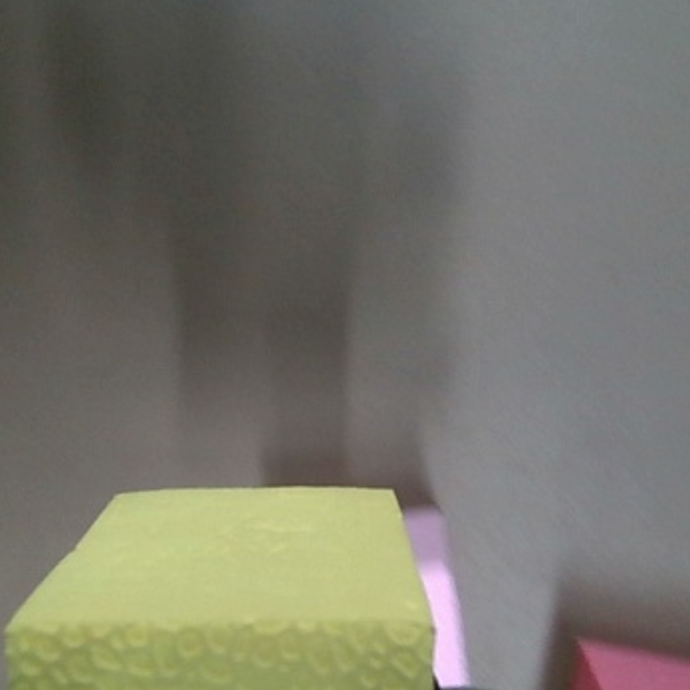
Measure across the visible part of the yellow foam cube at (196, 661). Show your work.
Real span ≈ 5.8 cm
Endpoints: (8, 661), (431, 661)
Apparent span = 431 - 8 = 423 px
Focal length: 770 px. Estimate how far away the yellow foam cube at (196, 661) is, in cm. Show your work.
Distance from the camera = focal length · real span / apparent span = 770 · 5.8 / 423 = 10.6 cm
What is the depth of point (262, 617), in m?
0.103
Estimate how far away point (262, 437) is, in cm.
29.1
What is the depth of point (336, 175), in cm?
27.8
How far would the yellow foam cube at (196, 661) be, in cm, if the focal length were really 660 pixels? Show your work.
Distance from the camera = focal length · real span / apparent span = 660 · 5.8 / 423 = 9.0 cm
